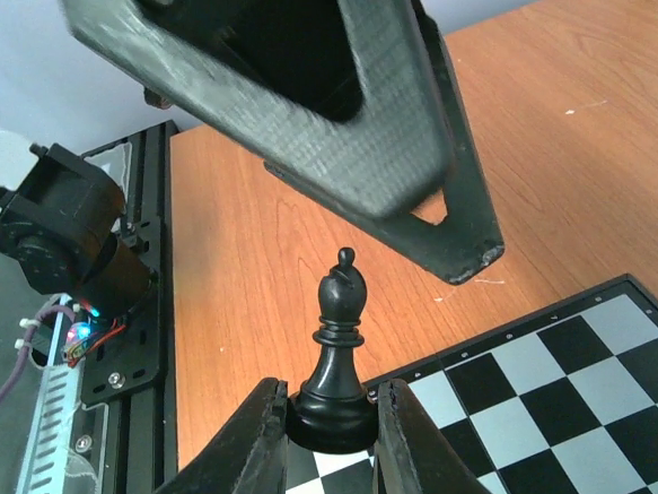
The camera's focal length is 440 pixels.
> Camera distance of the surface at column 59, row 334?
Roughly 42 cm from the viewpoint.
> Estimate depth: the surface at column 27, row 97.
Its depth is about 56 cm.
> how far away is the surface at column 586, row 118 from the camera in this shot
It's 42 cm away.
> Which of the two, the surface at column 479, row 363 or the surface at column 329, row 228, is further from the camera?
The surface at column 329, row 228 is further.
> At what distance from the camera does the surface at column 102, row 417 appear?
35 cm or so.
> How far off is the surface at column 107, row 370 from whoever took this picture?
Estimated at 36 cm.
